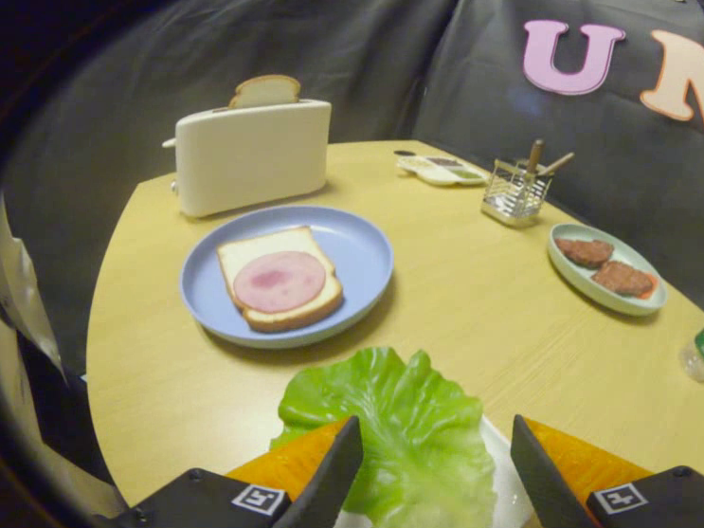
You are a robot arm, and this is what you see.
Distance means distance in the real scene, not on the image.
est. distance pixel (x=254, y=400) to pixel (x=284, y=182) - 34 centimeters
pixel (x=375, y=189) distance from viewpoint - 53 centimeters
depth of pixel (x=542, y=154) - 64 centimeters
